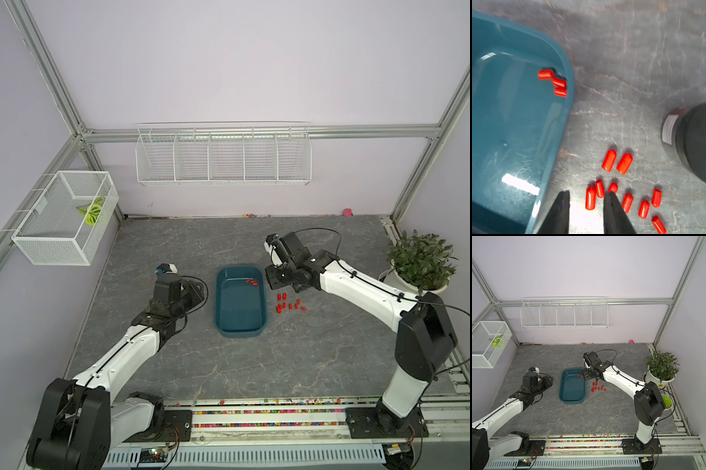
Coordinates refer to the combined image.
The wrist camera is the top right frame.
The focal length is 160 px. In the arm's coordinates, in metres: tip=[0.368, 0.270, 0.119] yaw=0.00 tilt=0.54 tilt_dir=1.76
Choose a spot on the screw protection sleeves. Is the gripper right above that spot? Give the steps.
Screw protection sleeves: pixel (609, 159)
Spot straight below the gripper: (595, 159)
Offset right in the image ≈ 0.017 m
Offset up in the image ≈ 0.003 m
Image right, in the arm's axes = (cos(yaw), sin(yaw)) = (cos(0.00), sin(0.00)) = (1.000, 0.000)
Image up, in the arm's axes = (-sin(yaw), cos(yaw)) = (0.000, 1.000)
Move = offset right × image right + offset up × image up = 0.017 × (1.000, 0.000) + 0.003 × (0.000, 1.000) = (0.017, 0.003) m
New position = tip + move = (0.368, 0.270) + (0.017, 0.003) = (0.385, 0.273) m
Distance to move = √(0.017² + 0.003²) = 0.017 m
Lined up (within 0.02 m)? 0.017 < 0.02, so yes
